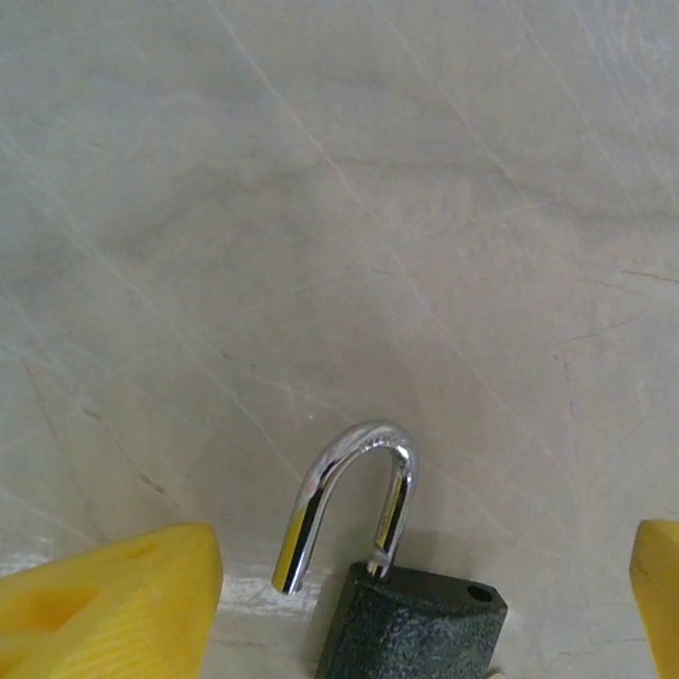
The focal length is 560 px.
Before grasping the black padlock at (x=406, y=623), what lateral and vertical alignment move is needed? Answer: left 0.003 meters and down 0.018 meters
